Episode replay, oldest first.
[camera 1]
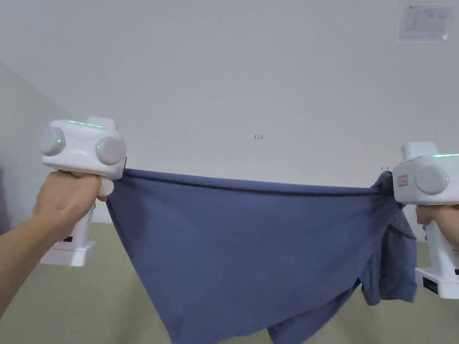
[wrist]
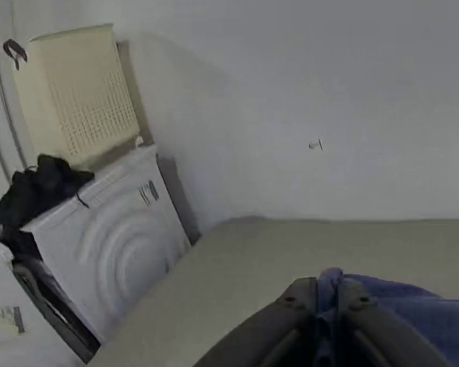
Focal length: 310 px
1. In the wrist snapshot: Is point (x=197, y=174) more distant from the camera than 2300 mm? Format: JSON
{"result": false}
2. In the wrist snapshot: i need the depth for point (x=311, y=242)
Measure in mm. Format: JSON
{"result_mm": 933}
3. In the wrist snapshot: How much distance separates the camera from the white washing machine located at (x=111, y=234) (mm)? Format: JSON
{"result_mm": 978}
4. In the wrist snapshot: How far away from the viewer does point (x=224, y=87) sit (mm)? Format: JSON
{"result_mm": 1017}
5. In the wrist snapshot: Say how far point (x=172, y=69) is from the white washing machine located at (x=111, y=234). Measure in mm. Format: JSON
{"result_mm": 617}
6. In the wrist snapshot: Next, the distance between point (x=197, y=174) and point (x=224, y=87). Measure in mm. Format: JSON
{"result_mm": 398}
